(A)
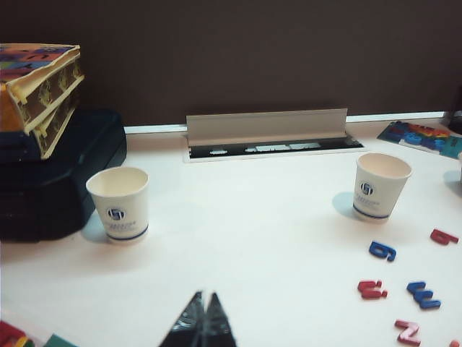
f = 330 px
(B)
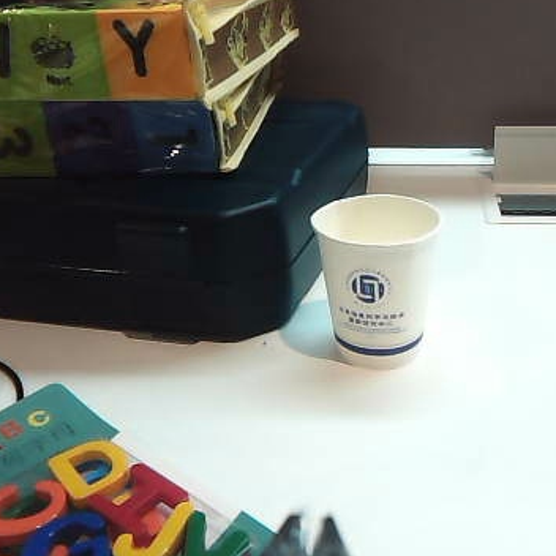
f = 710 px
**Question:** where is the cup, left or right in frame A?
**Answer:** right

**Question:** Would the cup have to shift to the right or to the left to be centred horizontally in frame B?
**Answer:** left

